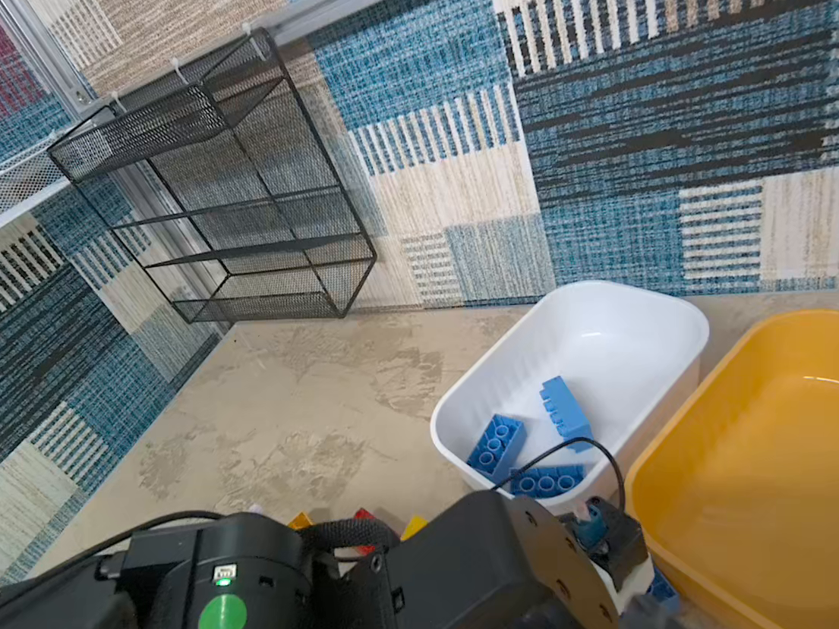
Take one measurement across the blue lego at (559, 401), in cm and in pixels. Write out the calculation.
Real size ≈ 6.1 cm
Endpoints: (548, 381), (579, 436)
Size in the image = √((579 - 548)² + (436 - 381)²) = 63 px
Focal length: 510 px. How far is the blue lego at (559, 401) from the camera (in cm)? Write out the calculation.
Distance = focal length · real size / size in the image = 510 · 6.1 / 63 = 49.4 cm
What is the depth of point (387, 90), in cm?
58.9
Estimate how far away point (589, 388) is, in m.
0.518
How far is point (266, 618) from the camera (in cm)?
16.5
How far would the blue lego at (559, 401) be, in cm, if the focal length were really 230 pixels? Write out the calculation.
Distance = focal length · real size / size in the image = 230 · 6.1 / 63 = 22.3 cm
